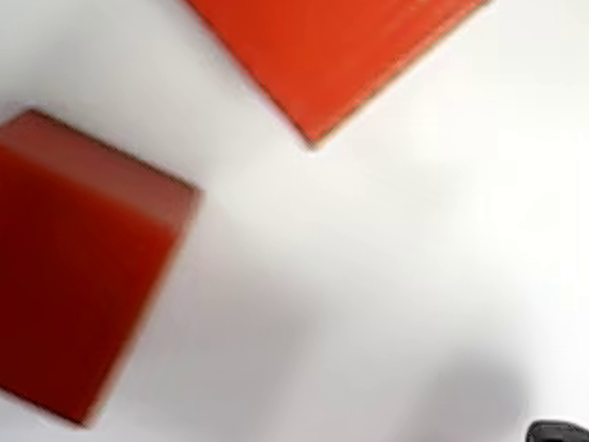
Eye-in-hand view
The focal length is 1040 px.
Report the depth value at the point at 394,185. Give it in m. Number only. 0.108
How far from the camera would you say the point at 219,324 is in m? Number only. 0.110
Check whether the distance from the camera to the tilted cube at 46,268 is below 0.04 m. (yes/no) No
Please report the distance between the lens and the point at 12,335. Give it in m. Number only. 0.090
Compare the depth of the point at 324,345 and the point at 221,21. Which is farther? point at 324,345
Depth of the point at 437,205 from the viewer in m? Number only. 0.108
